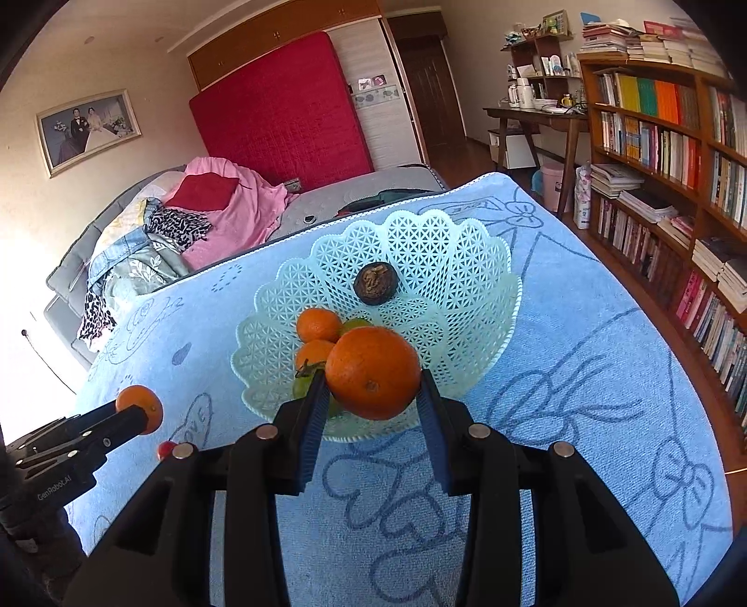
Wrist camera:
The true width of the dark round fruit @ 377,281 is 42 mm.
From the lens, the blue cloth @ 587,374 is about 153 mm away.
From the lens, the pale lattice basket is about 227 mm away.
